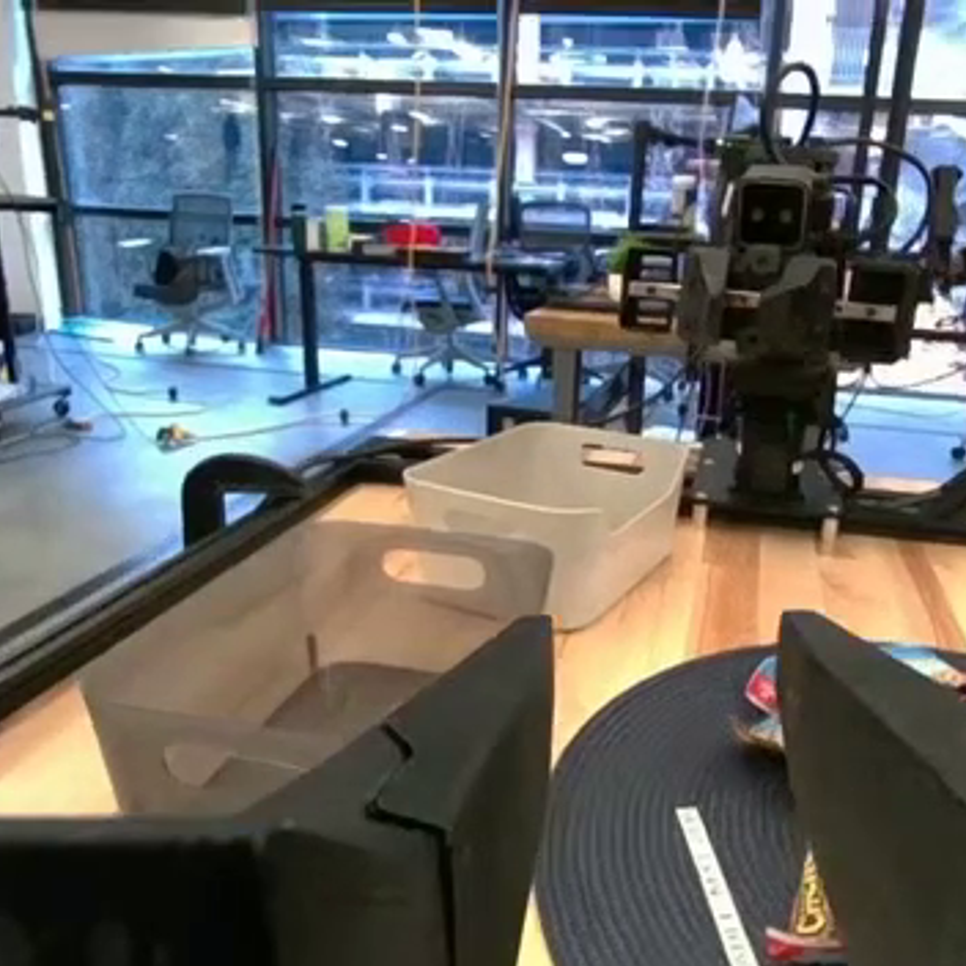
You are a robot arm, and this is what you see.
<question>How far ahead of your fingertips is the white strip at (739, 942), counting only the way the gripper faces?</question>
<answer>approx. 15.1 cm</answer>
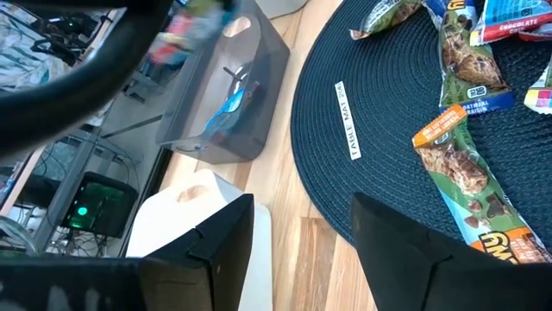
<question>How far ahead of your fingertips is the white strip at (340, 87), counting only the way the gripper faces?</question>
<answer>approx. 21.3 cm</answer>
